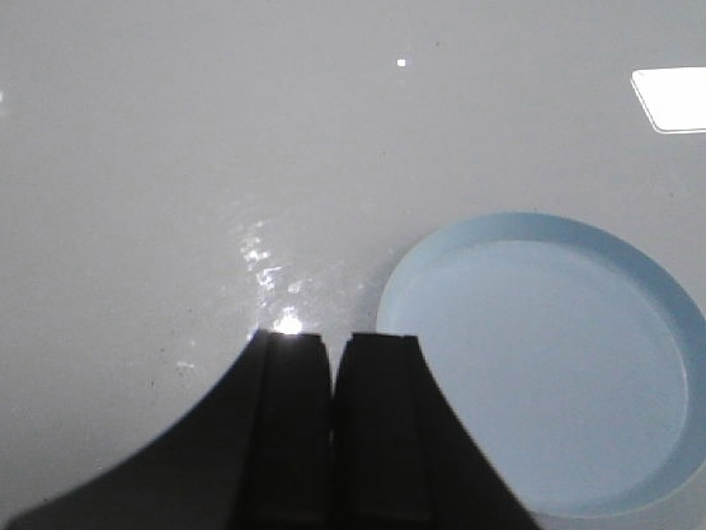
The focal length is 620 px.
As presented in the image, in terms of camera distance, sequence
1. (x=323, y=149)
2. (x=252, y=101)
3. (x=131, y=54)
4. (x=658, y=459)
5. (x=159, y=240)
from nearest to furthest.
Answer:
(x=658, y=459)
(x=159, y=240)
(x=323, y=149)
(x=252, y=101)
(x=131, y=54)

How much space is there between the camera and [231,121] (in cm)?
48.5

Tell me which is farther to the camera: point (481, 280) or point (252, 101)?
point (252, 101)

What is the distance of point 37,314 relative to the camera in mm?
384

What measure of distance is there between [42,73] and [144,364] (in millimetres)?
310

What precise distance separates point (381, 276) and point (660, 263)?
0.547 feet

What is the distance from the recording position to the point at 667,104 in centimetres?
48.6

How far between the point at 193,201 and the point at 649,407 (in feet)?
1.022

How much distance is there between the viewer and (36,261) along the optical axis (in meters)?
0.408

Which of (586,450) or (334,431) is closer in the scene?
(334,431)

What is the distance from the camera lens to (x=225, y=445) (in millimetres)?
79

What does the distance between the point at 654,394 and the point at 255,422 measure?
1.050ft

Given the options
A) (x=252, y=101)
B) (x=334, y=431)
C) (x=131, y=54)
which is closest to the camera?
(x=334, y=431)

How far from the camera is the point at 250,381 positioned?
0.312 ft

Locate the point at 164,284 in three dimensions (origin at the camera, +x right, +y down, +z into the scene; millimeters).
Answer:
(-120, 12, 396)

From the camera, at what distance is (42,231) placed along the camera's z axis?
42.2 centimetres

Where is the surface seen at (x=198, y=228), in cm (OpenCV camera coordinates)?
(-10.5, -2.5, 42.2)

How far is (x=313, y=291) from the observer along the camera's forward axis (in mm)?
391

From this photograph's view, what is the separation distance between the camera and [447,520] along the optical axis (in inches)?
2.81

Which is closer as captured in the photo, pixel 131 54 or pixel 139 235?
pixel 139 235

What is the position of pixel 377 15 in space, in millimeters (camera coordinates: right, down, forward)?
(23, -228, 565)

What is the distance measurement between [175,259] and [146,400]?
97mm

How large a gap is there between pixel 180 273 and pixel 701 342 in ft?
1.019
